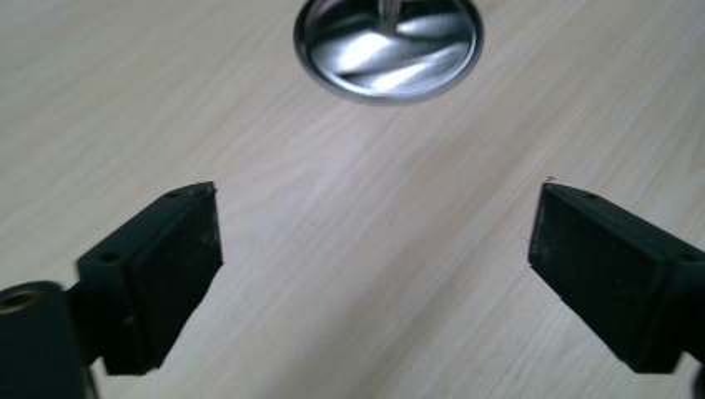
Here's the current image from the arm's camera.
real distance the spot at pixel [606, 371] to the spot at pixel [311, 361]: 151 mm.
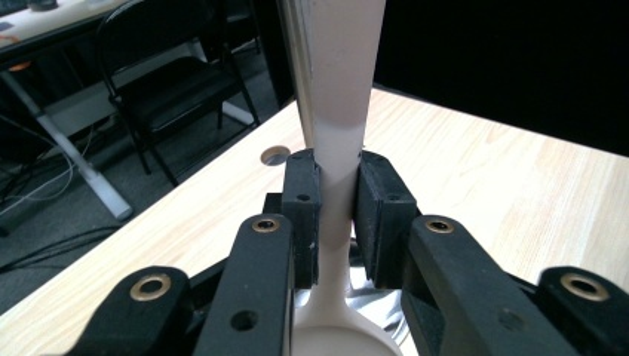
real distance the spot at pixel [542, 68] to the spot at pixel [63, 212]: 1835 mm.
